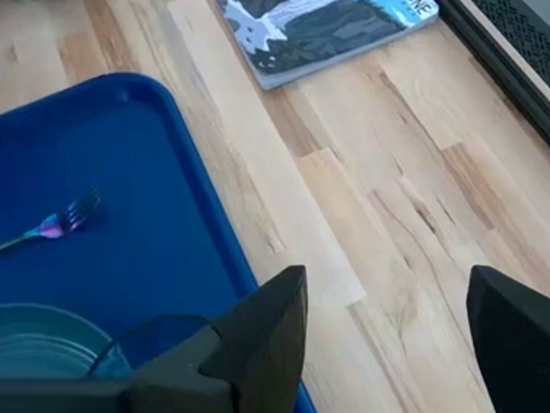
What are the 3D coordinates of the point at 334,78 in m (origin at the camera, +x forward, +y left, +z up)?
(0.502, -0.065, 0.136)

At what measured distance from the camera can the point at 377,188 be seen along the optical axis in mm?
440

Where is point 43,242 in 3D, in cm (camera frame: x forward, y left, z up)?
(47.2, 21.2, -3.4)

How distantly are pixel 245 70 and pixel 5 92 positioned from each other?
10.54 inches

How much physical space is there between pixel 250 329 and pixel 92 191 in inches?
17.61

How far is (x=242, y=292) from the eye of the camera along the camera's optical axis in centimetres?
41.0

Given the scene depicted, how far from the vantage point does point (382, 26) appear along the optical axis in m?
0.517

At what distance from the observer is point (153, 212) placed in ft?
1.538

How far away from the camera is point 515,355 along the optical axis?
75 mm

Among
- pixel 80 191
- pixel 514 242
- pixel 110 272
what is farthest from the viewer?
pixel 80 191

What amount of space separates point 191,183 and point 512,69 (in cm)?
34.5

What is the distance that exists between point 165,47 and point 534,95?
0.404 m

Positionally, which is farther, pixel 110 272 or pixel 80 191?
pixel 80 191

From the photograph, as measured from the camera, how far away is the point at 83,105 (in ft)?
1.747

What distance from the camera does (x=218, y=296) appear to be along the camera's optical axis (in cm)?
42.1

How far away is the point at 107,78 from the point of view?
0.529 meters

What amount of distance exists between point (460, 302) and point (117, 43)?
1.539 ft

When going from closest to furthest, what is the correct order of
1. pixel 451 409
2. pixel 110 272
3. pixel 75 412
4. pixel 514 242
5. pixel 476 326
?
pixel 75 412 → pixel 476 326 → pixel 451 409 → pixel 514 242 → pixel 110 272

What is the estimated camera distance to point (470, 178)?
0.429 m

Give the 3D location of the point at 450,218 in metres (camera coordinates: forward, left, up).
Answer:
(0.416, -0.160, -0.011)

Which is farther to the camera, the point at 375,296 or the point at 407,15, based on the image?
the point at 407,15

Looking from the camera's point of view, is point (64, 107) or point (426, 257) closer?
point (426, 257)

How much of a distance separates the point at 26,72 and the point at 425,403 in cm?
54.4
